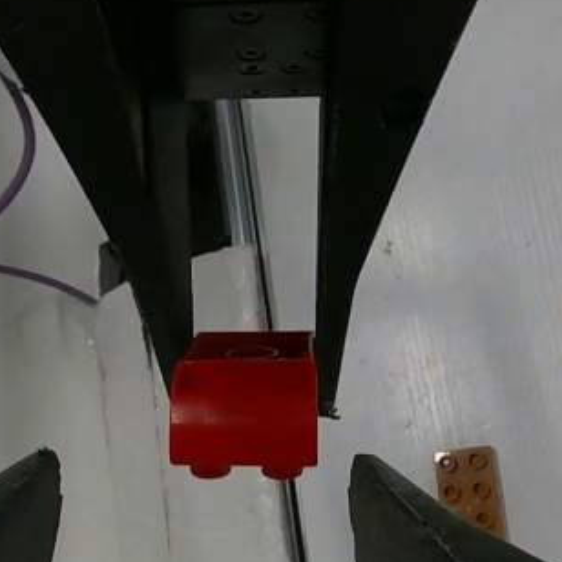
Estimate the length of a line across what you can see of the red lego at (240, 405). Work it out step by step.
Physical size ≈ 3.1 cm
Edges: (172, 405), (316, 405)
Size in pixels = 316 - 172 = 144 px
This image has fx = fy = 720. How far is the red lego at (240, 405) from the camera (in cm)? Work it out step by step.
Distance from the camera = focal length * physical size / size in pixels = 720 * 3.1 / 144 = 15.5 cm
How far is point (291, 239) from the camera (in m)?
0.495
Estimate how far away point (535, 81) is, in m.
0.429
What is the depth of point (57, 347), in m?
0.601
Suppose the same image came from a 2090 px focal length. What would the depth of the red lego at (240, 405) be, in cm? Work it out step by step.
Distance from the camera = focal length * physical size / size in pixels = 2090 * 3.1 / 144 = 45.0 cm
